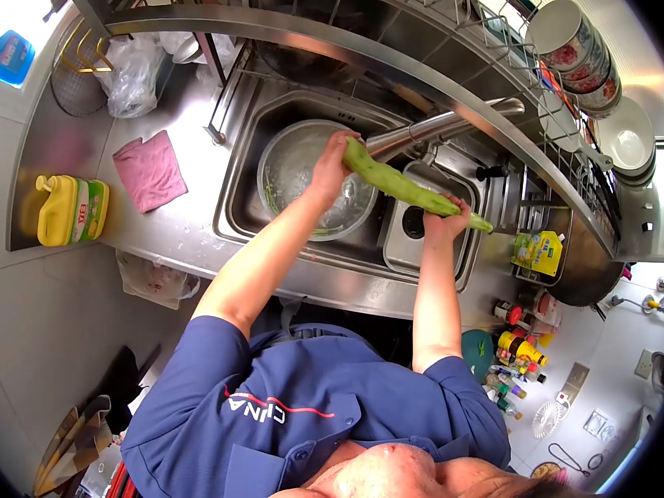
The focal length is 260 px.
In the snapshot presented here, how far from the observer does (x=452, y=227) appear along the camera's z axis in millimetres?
496

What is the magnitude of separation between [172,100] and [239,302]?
536 mm

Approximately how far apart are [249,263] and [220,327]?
11.0 cm

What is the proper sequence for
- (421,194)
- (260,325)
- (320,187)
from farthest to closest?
(260,325) > (421,194) > (320,187)

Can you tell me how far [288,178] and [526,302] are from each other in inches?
37.58

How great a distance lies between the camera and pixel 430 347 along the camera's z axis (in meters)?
0.416

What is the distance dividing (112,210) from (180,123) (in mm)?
283

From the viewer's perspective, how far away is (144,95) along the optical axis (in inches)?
13.56

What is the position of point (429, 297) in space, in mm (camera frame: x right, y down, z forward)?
(188, 95, 458)

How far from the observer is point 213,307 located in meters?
0.319

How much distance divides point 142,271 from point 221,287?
1.751ft

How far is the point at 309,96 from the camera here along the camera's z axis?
22.23 inches

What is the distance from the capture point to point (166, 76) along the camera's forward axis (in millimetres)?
394

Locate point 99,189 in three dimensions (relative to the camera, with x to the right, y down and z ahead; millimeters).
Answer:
(-530, -128, 389)

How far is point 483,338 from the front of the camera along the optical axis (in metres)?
0.775

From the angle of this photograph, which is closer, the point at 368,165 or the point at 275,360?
the point at 275,360

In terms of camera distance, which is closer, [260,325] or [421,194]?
[421,194]

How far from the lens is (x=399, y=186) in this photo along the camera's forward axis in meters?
0.461

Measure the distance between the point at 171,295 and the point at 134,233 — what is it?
0.270 m

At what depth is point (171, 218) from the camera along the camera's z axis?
507mm

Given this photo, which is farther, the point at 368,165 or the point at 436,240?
the point at 436,240

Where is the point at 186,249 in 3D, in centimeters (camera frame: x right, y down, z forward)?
(-33.5, 0.4, 52.1)

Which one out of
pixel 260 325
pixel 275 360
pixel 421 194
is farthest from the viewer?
pixel 260 325
